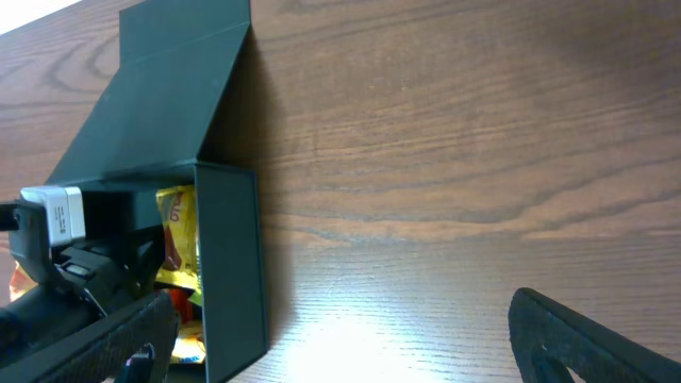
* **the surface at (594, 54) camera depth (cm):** 25.0
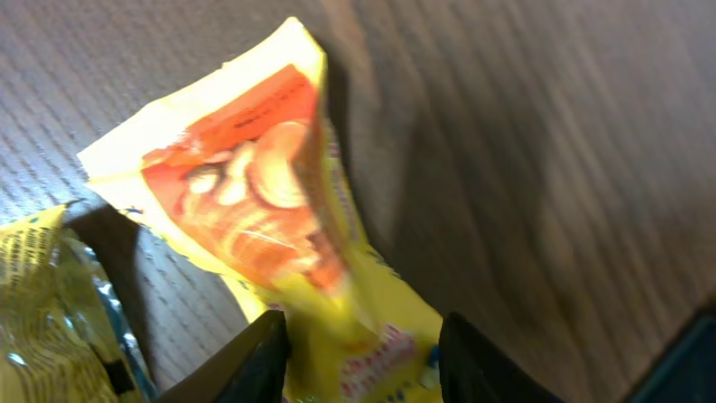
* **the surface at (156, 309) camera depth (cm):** 10.3
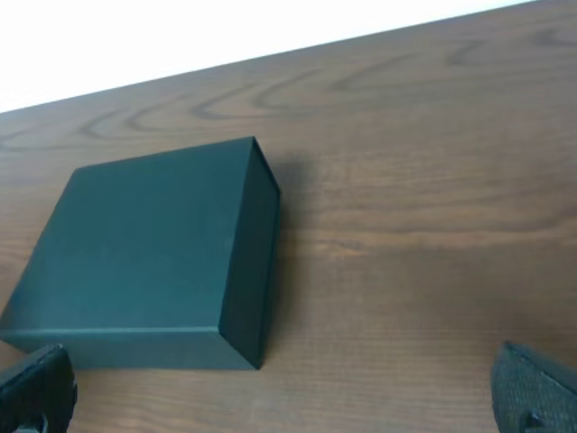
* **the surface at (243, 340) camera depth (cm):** 31.5
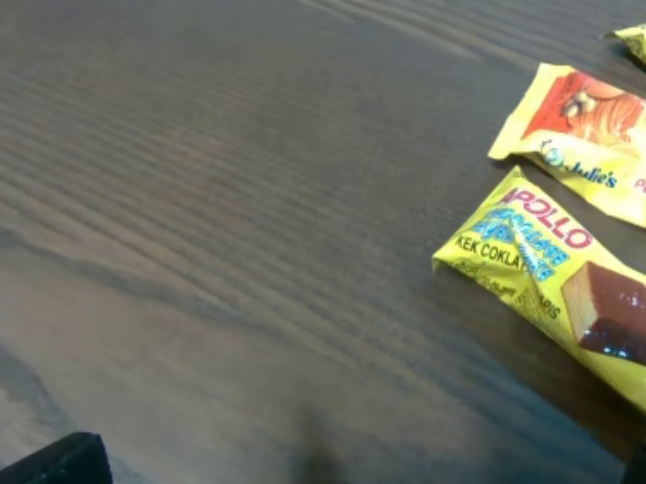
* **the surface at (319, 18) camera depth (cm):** 31.0
